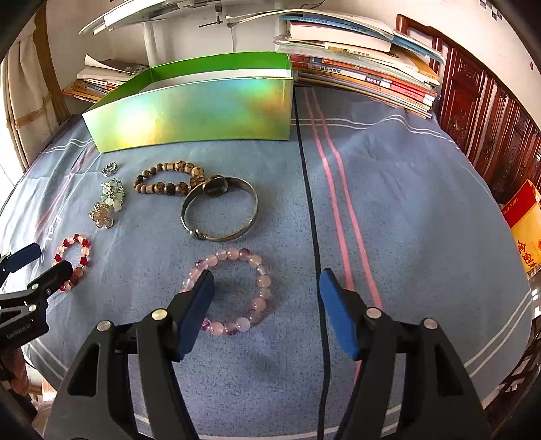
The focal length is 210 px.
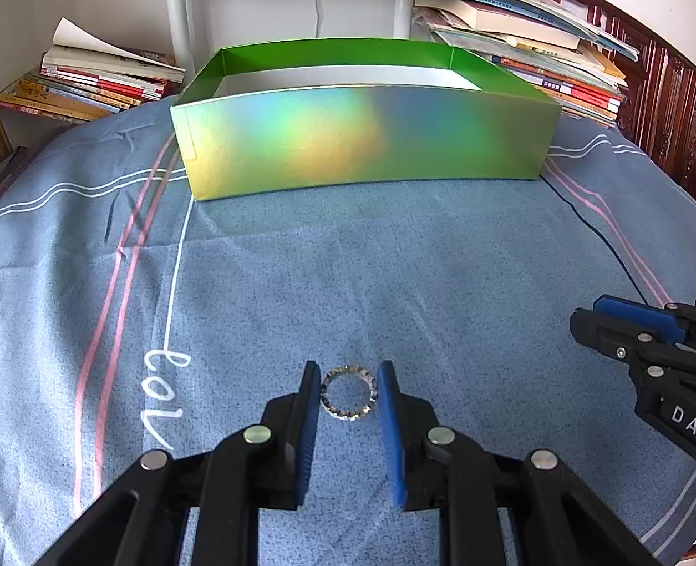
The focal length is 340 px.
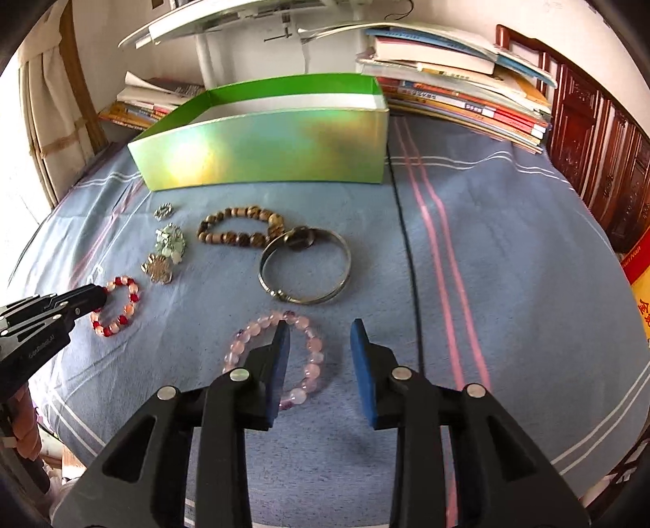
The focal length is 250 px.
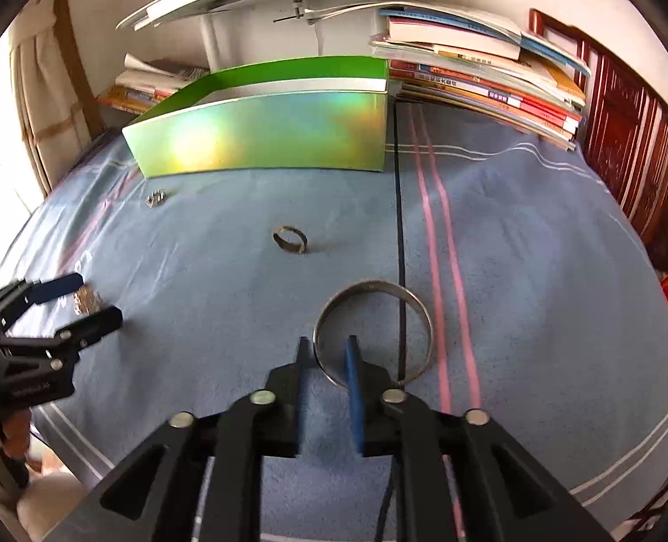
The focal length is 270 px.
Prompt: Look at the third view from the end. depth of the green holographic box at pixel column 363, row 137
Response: 0.203 meters from the camera.

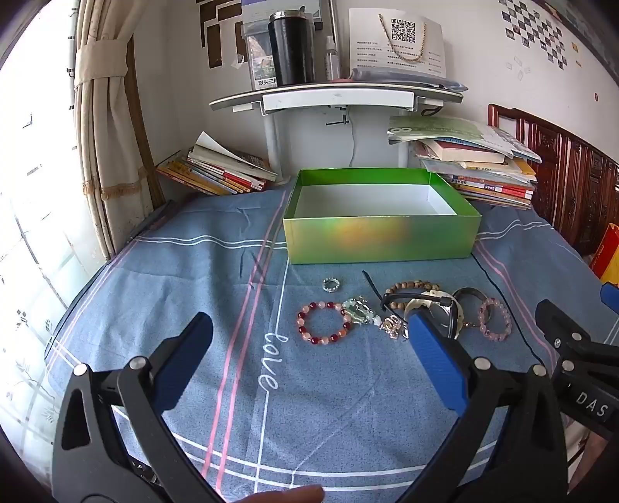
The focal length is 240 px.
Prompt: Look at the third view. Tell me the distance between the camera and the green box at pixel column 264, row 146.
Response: I'd say 0.200 meters.

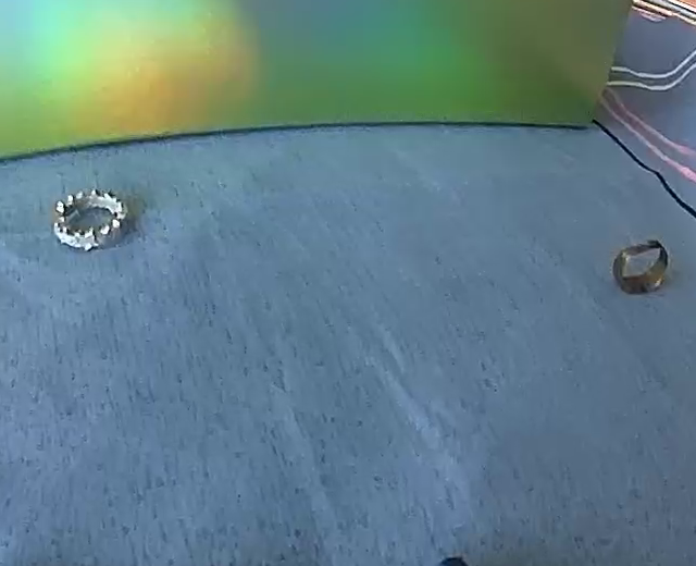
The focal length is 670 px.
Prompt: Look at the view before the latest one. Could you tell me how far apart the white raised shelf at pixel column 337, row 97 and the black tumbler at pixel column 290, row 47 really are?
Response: I get 0.137 meters.

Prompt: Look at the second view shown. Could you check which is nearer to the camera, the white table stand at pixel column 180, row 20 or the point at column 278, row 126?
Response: The closer one is the point at column 278, row 126.

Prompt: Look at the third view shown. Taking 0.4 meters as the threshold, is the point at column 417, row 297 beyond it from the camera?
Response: nope

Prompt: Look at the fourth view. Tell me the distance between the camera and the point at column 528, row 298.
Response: Its depth is about 0.139 meters.

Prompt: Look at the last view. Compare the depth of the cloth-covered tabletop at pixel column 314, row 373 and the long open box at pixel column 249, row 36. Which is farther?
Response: The long open box lies farther out.

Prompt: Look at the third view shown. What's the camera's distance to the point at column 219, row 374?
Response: 0.123 meters or so.

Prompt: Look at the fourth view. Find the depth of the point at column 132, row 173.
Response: The point at column 132, row 173 sits about 0.276 meters away.

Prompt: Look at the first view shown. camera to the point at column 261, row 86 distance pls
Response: Approximately 0.165 meters.

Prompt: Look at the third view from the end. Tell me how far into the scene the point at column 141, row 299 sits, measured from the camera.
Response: About 0.156 meters from the camera.

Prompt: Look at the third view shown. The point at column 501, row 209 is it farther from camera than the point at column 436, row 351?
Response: yep

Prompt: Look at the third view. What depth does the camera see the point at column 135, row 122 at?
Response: Close to 0.411 meters.

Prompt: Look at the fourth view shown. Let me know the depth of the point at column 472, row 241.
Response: It's about 0.168 meters away.

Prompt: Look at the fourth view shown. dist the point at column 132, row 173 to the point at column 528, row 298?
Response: 0.442 meters

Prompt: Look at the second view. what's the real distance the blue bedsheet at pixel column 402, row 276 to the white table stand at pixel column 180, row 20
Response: Approximately 0.503 meters.

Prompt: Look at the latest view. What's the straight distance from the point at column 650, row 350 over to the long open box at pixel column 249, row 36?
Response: About 0.156 meters, straight-line.

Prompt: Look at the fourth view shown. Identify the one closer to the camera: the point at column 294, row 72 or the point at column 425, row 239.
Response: I'd say the point at column 425, row 239.

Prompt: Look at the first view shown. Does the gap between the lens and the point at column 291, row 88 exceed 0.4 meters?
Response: nope

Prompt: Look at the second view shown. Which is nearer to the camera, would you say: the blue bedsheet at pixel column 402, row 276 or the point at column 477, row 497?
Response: The point at column 477, row 497 is nearer.

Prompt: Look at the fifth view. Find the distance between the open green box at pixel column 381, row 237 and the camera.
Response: Somewhere near 0.296 meters.

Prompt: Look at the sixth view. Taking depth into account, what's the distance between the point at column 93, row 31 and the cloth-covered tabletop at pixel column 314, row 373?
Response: 0.123 meters

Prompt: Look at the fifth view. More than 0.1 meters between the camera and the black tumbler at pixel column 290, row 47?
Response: yep

